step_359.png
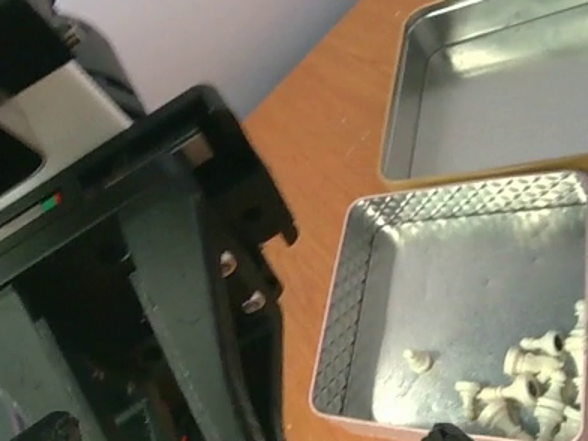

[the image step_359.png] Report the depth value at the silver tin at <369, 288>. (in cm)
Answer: The range from the camera to the silver tin at <369, 288> is 47.8 cm.
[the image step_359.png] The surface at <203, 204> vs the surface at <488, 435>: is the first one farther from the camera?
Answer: Nope.
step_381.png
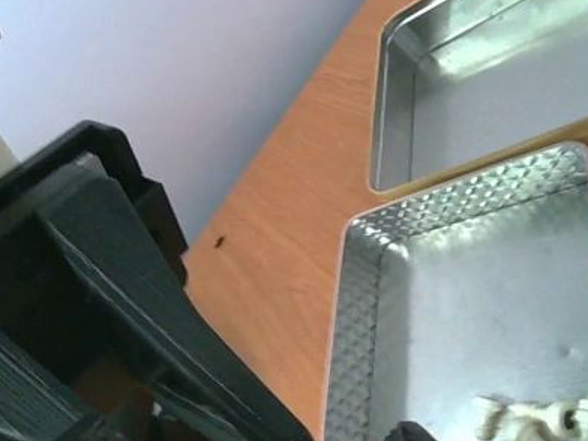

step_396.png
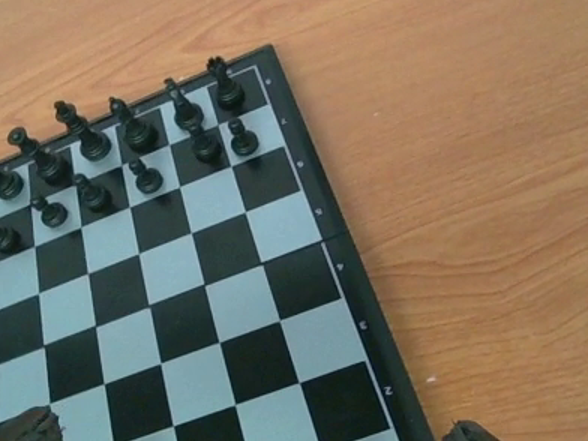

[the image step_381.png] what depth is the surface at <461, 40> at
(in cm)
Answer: The distance from the camera to the surface at <461, 40> comes out to 50.7 cm.
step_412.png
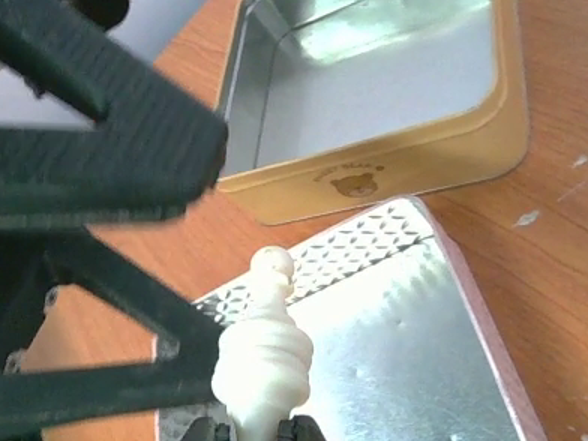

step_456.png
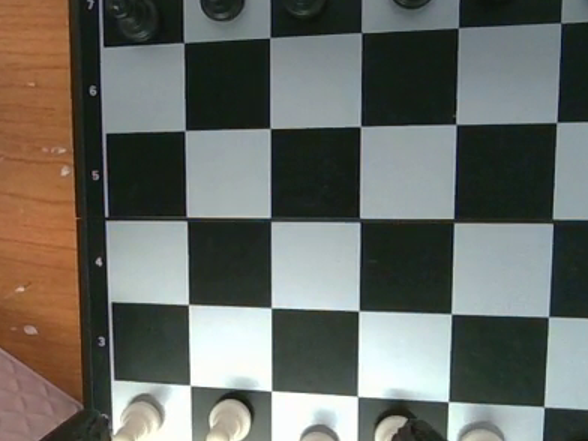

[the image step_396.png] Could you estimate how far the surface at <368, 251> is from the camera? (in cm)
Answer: From the lens, the surface at <368, 251> is about 30.7 cm away.
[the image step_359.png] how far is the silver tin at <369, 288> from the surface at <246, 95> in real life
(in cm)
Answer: The vector from the surface at <246, 95> to the silver tin at <369, 288> has a length of 36.2 cm.
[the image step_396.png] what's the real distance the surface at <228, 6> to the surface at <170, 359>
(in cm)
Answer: The actual distance between the surface at <228, 6> and the surface at <170, 359> is close to 25.2 cm.
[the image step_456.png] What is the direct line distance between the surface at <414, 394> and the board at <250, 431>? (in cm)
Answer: As the crow flies, the surface at <414, 394> to the board at <250, 431> is 6.3 cm.
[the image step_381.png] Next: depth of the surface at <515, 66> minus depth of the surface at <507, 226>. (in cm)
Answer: Depth-wise, the surface at <515, 66> exceeds the surface at <507, 226> by 6.8 cm.
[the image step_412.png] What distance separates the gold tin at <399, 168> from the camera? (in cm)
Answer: The estimated depth of the gold tin at <399, 168> from the camera is 32.5 cm.
